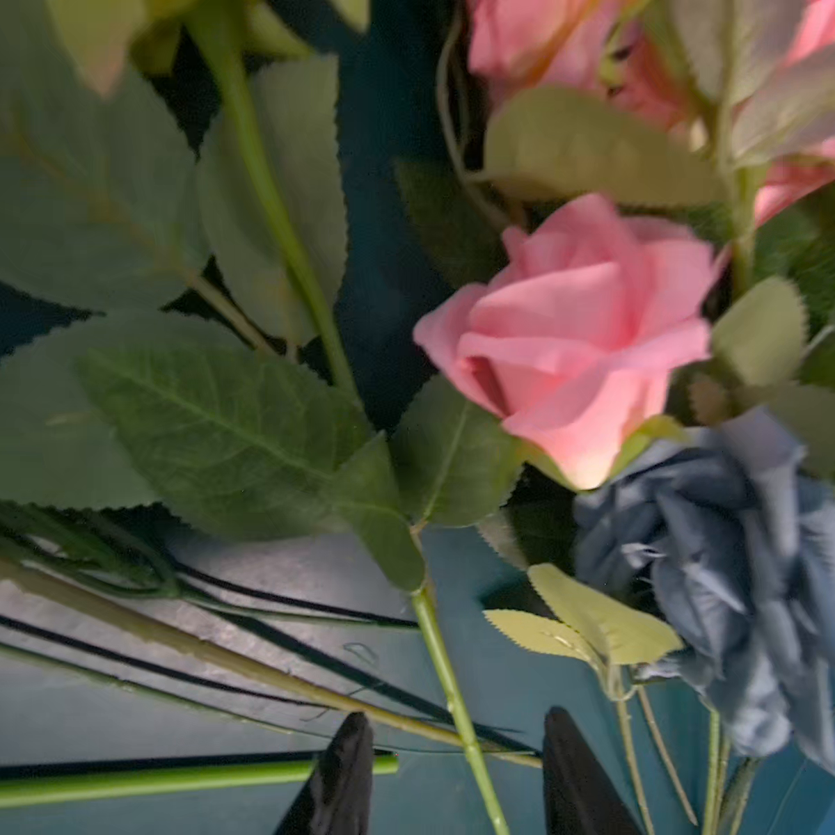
<question>If two balls were rolled at equal speed straight from the camera, one to the pink rose at (572,339) and one to the thin green stem at (444,679), which object would be hit first, the pink rose at (572,339) or the thin green stem at (444,679)?</question>
<answer>The pink rose.</answer>
<question>Keeping the pink rose at (572,339) visible while masking the thin green stem at (444,679), from which side of the image should a card slide in: left or right?</question>
<answer>Left.</answer>
<question>Is the pink rose at (572,339)'s center x pixel coordinate less than the thin green stem at (444,679)'s?</question>
<answer>No.</answer>
<question>If a depth map placed the pink rose at (572,339) at the distance where the thin green stem at (444,679) really is, would the mapped distance for the pink rose at (572,339) be too low or too high?</question>
<answer>Too high.</answer>
<question>If you swept your eyes up from the bottom edge of the picture, which of the pink rose at (572,339) or the thin green stem at (444,679) would you come to first?</question>
<answer>The thin green stem.</answer>
